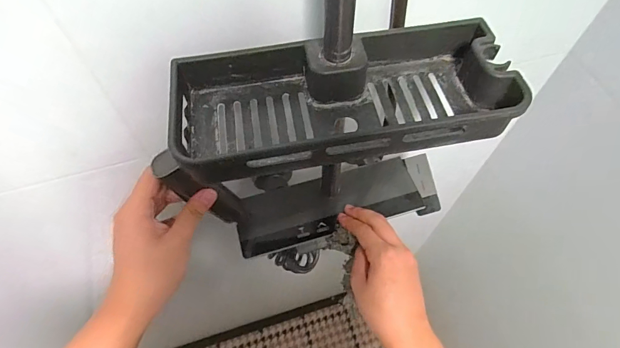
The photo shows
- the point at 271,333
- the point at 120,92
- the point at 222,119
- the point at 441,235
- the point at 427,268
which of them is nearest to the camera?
the point at 222,119

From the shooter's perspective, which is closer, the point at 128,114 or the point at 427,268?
the point at 128,114

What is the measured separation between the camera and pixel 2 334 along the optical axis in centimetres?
82.4

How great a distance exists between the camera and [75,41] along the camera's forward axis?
301mm

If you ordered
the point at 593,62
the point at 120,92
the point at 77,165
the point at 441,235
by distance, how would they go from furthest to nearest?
the point at 441,235 > the point at 593,62 > the point at 77,165 > the point at 120,92

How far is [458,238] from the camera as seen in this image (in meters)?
1.024

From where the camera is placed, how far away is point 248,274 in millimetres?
1413

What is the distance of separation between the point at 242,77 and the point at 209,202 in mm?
135

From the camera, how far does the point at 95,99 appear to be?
355 mm

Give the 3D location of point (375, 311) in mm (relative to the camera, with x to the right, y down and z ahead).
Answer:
(70, 147, 391)

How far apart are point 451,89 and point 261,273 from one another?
121.8 centimetres

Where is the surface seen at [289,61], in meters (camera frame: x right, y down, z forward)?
(-0.019, -0.105, 0.342)

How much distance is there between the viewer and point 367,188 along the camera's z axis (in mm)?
696

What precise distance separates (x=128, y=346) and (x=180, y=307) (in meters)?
1.094

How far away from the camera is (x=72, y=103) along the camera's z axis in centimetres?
35.1

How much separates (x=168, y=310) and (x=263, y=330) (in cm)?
35.4

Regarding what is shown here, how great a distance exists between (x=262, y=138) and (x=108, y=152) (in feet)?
0.702

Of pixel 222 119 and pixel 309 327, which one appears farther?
pixel 309 327

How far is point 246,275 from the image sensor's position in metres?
1.411

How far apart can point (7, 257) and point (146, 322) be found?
686mm

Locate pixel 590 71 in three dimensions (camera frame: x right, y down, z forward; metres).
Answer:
(0.601, -0.220, 0.787)

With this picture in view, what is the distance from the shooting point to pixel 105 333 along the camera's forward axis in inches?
12.48

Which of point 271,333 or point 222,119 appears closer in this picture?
point 222,119
